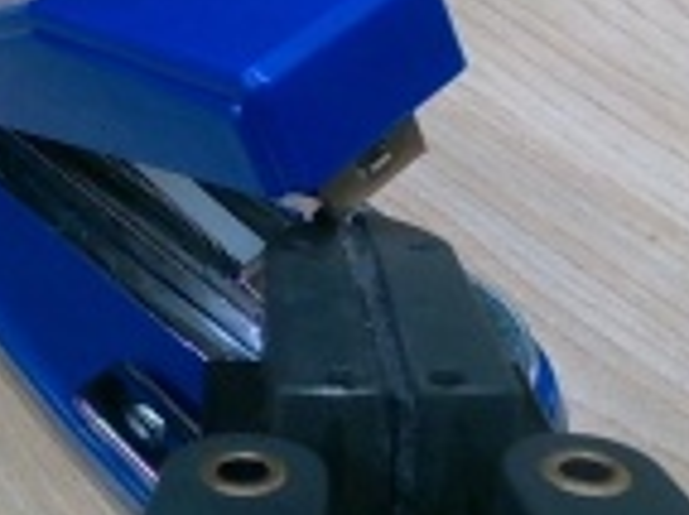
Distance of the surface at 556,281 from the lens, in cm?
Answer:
around 17.1 centimetres
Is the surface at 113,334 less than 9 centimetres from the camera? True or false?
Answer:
false
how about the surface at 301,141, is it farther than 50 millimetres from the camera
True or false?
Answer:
true
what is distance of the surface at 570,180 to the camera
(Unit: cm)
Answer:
around 18.4 centimetres
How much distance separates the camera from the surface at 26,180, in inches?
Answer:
around 6.4 inches
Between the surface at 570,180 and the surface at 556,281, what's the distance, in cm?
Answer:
around 2.2 centimetres
